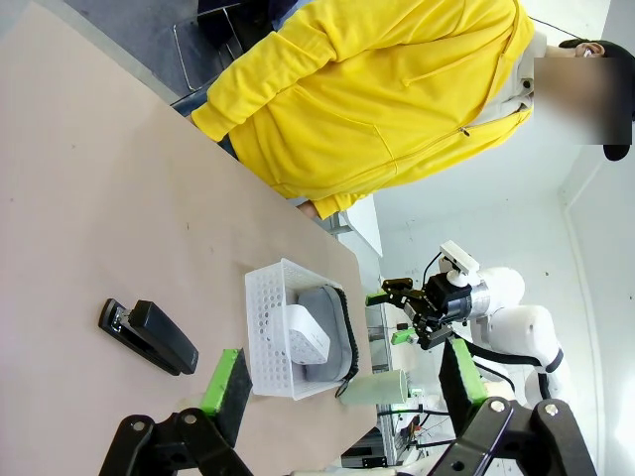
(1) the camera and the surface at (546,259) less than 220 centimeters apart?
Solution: no
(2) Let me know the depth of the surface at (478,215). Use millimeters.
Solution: 3305 millimeters
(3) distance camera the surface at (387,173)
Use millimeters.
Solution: 718 millimeters
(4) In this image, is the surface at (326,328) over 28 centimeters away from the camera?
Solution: yes
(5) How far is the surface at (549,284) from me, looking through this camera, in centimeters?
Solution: 280.6 centimeters
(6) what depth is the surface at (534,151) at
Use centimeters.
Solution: 259.4 centimeters
